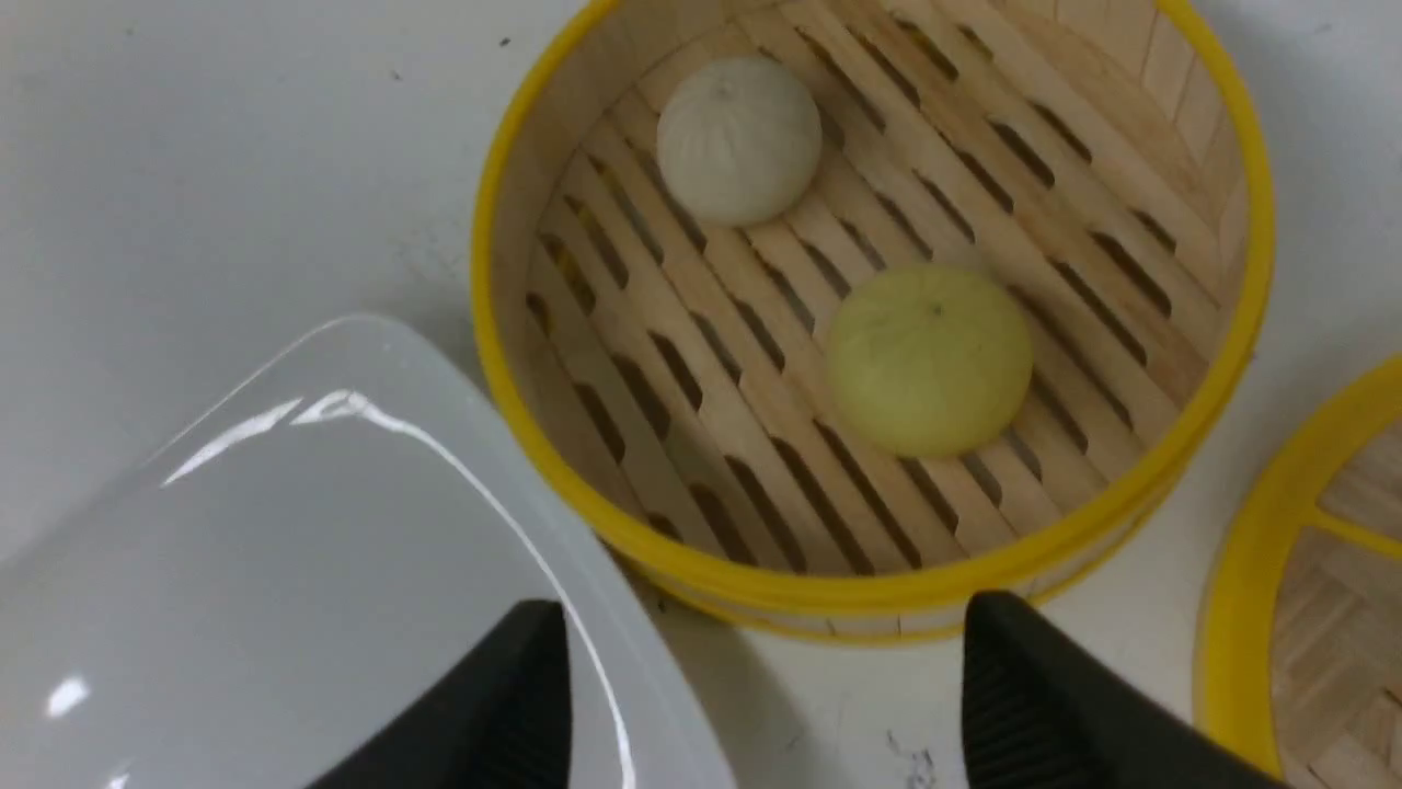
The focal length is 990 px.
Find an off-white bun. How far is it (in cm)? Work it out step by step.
Position in the image: (739, 141)
Edge pixels: (739, 55), (739, 227)
Size in pixels = 227 − 55 = 172 px
Actual size ≈ 5.4 cm
Depth = focal length × actual size / size in pixels = 990 × 5.4 / 172 = 31.1 cm
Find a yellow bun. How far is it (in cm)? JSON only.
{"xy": [927, 358], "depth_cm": 26.3}
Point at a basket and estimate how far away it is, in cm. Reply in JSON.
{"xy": [877, 581], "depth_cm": 23.6}
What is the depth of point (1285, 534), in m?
0.265
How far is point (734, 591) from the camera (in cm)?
24.6
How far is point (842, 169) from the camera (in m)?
0.328
